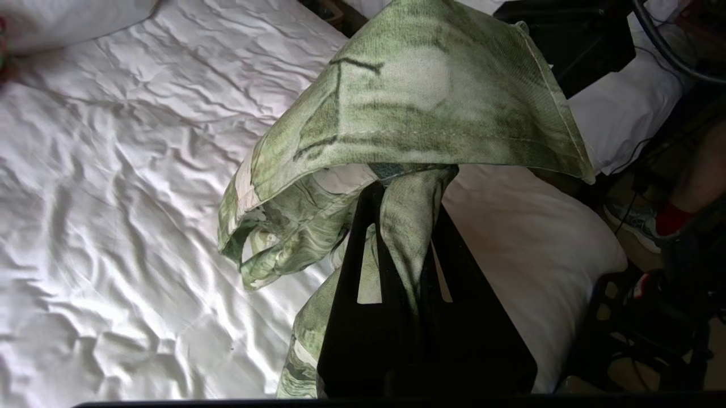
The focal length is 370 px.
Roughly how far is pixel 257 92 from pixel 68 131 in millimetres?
323

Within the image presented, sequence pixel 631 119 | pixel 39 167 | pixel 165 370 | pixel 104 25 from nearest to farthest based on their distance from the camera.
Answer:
pixel 165 370, pixel 39 167, pixel 104 25, pixel 631 119

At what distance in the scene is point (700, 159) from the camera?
1.09 metres

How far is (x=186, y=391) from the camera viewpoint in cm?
43.5

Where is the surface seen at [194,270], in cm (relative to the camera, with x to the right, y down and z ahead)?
(-23.5, 8.3, 52.0)

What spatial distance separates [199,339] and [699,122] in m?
1.37

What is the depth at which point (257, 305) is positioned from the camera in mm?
498

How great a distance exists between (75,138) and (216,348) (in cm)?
43.5

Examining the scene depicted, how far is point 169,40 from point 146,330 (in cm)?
62.1

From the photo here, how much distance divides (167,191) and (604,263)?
75.4 cm

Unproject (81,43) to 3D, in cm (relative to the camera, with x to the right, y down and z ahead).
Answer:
(-56.4, -34.0, 74.0)

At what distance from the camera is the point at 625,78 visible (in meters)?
0.99

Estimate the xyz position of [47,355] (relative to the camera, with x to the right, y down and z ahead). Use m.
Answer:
(-0.375, 0.172, 0.441)

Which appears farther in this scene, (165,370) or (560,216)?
(560,216)

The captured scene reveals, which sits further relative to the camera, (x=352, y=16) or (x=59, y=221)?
(x=352, y=16)

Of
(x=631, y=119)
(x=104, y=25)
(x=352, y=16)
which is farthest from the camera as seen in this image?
(x=352, y=16)

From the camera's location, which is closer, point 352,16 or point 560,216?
point 560,216

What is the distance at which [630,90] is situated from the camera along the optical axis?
97.7 centimetres

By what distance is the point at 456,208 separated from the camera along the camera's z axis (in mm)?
645

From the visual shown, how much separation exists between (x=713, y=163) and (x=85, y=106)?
5.159ft

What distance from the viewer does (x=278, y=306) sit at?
0.50 meters

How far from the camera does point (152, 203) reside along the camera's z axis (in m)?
0.57

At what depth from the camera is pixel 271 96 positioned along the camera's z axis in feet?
2.39
